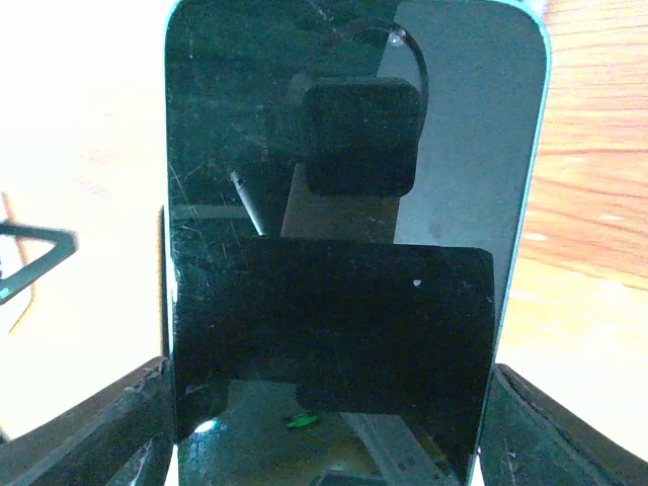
The point at (156,185) is how far from the camera (millimeters)? Digits only. -> 303
Which is the closer of the two, the point at (71,111) or the point at (211,244)? -> point at (211,244)
How far is the point at (102,209) located from the point at (71,111) (millimeters)? Digits only. -> 113
Which would the camera see as farther away: the point at (102,209) or the point at (440,388)? -> point at (102,209)
How far is the point at (479,311) from me, looking through this camera (millimeters)? Digits only. -> 82
